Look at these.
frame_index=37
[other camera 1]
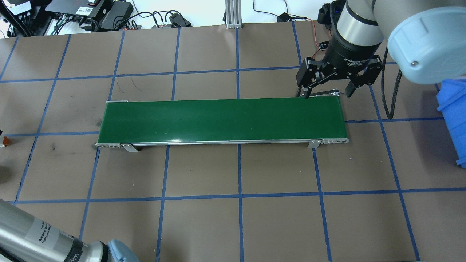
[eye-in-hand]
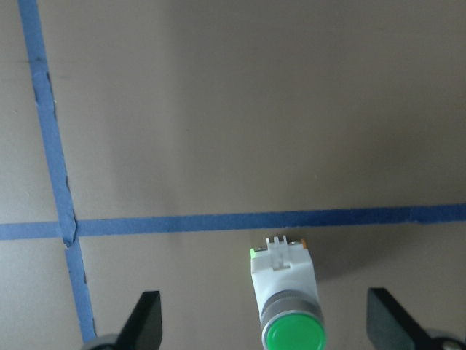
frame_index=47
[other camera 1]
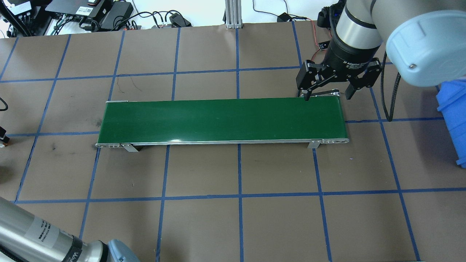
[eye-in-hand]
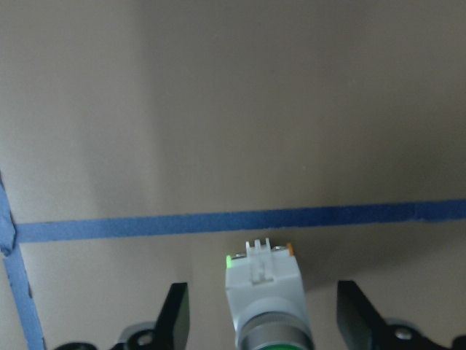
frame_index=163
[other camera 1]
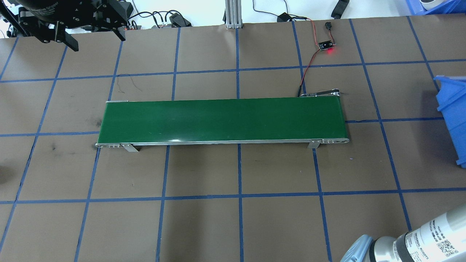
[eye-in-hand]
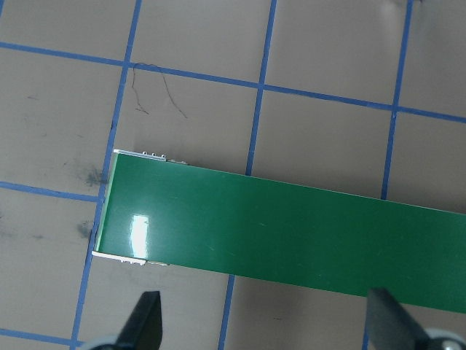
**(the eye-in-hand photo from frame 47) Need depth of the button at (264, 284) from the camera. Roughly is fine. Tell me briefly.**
That's 128 mm.

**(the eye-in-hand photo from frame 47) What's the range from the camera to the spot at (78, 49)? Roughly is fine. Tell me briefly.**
Roughly 139 mm.

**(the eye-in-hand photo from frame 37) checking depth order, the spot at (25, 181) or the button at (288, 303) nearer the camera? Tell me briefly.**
The closer one is the button at (288, 303).

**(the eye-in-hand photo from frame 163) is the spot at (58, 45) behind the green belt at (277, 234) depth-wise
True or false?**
true

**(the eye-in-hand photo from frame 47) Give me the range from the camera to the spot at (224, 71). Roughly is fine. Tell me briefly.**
141 mm from the camera.

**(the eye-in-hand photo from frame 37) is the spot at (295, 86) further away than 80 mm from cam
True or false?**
true

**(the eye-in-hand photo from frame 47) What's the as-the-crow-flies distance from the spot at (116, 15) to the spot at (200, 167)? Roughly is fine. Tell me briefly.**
Around 71 mm, point to point.

